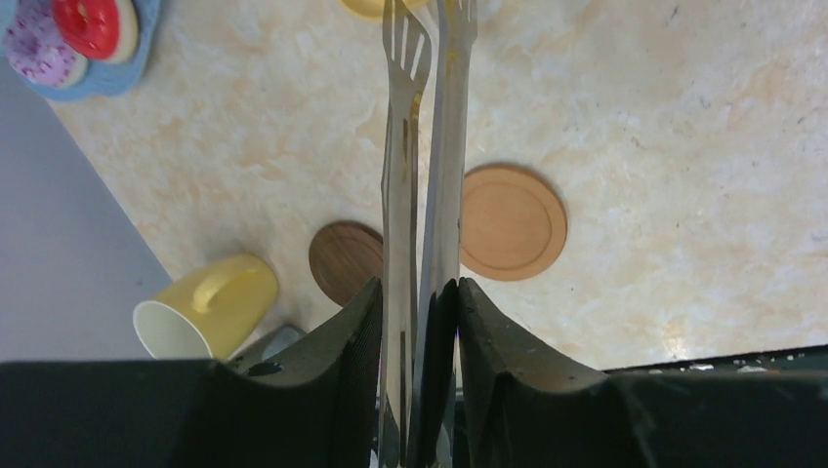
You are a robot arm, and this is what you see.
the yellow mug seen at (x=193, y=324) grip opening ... 7.4 centimeters
